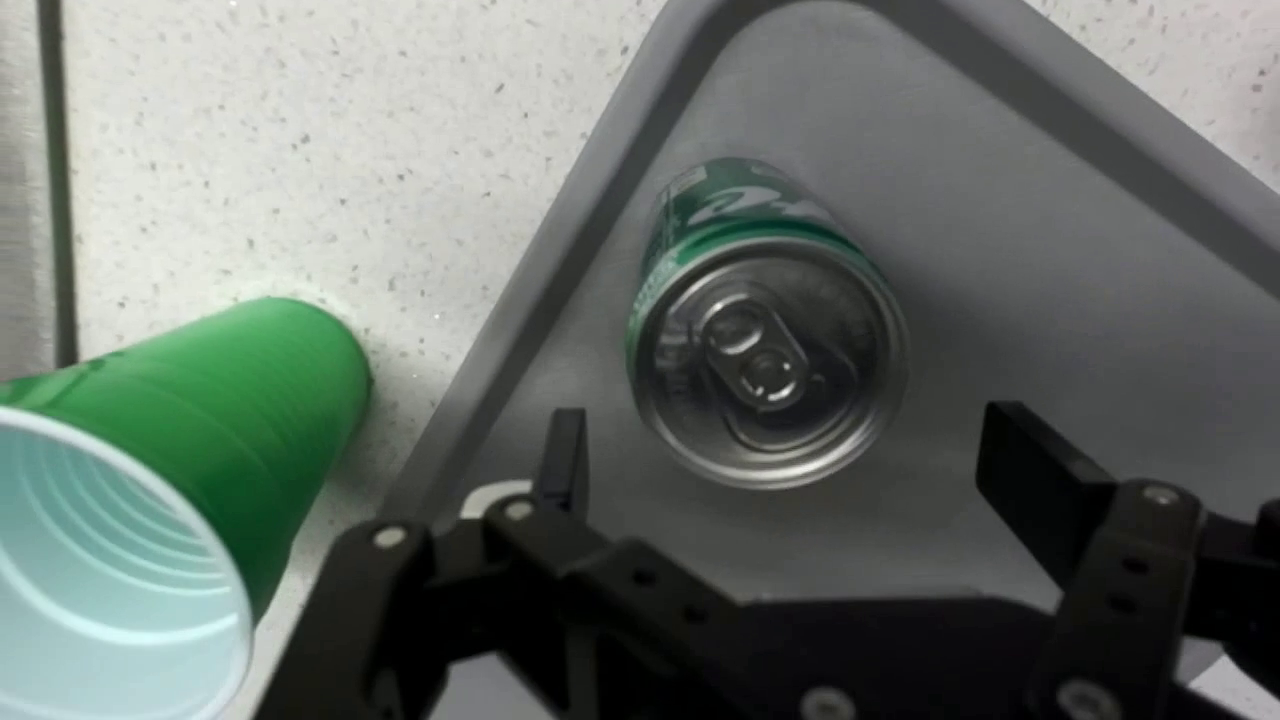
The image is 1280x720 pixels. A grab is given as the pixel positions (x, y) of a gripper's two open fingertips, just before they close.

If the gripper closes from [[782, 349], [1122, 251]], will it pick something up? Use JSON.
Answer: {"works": false, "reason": "finger_hits_object"}

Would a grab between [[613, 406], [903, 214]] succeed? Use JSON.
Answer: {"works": true}

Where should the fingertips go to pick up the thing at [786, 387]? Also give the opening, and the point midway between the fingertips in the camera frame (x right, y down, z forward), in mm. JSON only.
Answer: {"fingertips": [[597, 365], [917, 264]], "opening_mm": 77, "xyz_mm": [24, -8, 170]}

